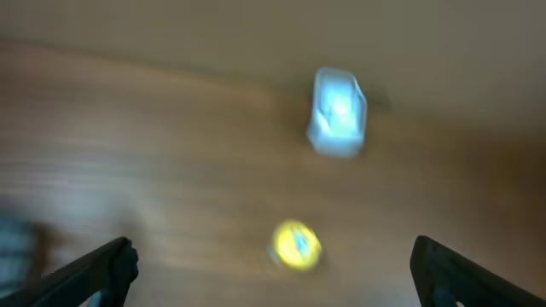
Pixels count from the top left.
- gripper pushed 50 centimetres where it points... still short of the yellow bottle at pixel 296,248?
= nope
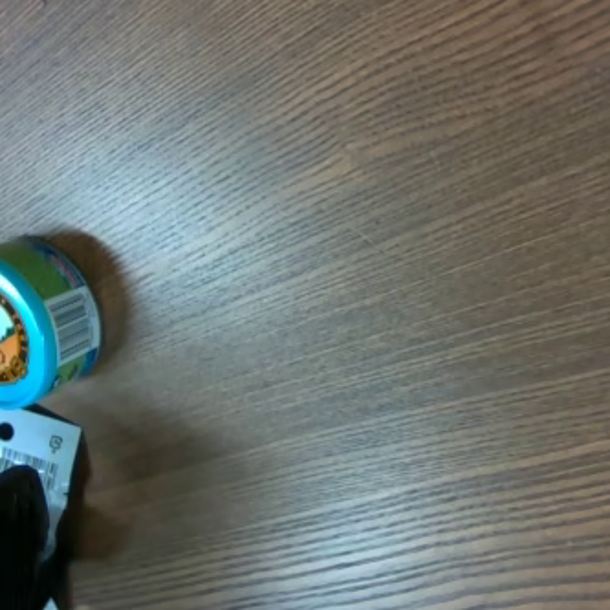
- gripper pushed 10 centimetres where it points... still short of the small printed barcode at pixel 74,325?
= yep
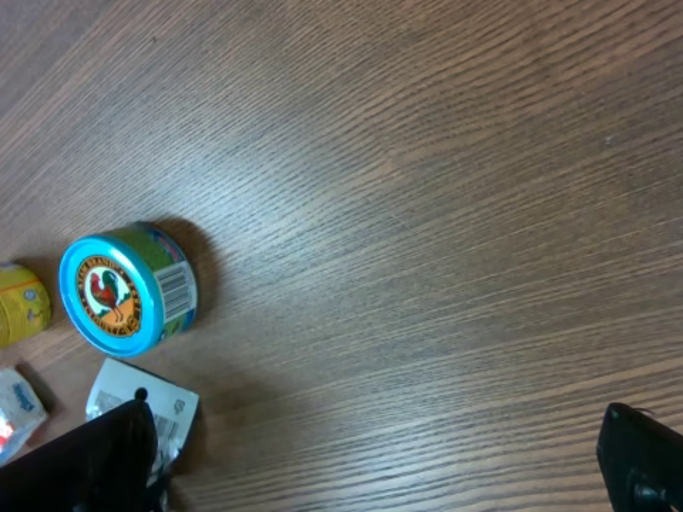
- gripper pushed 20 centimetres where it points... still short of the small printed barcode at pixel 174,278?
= nope
